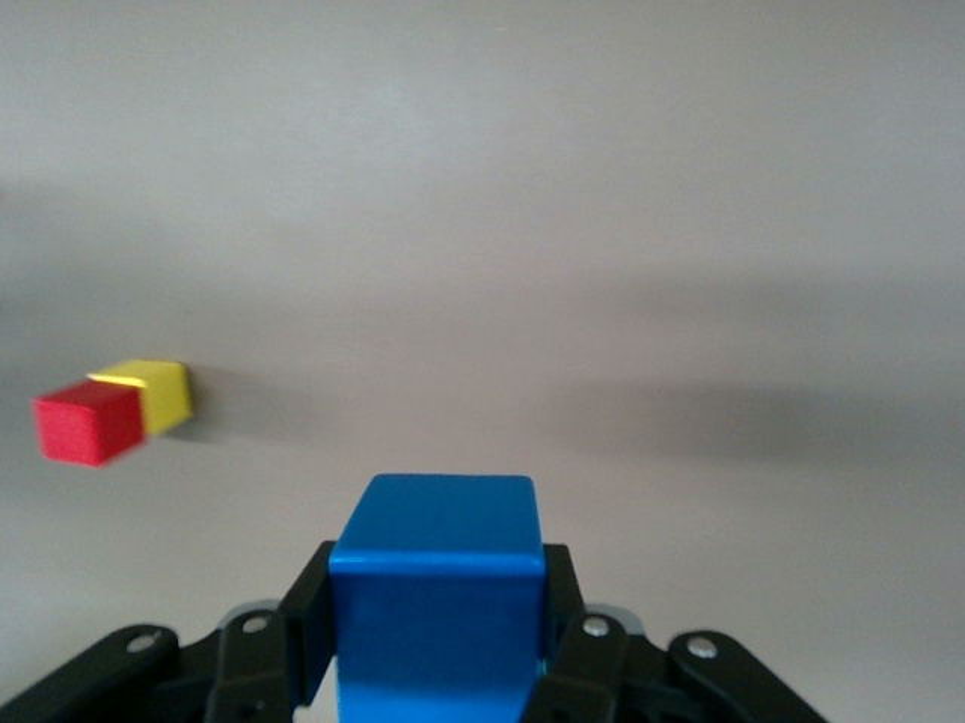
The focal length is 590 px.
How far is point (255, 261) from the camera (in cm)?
46.2
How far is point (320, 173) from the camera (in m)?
0.433
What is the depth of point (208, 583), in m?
0.568
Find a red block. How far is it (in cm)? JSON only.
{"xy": [89, 422], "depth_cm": 41.0}
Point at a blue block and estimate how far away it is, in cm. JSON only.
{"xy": [439, 588], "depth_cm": 13.1}
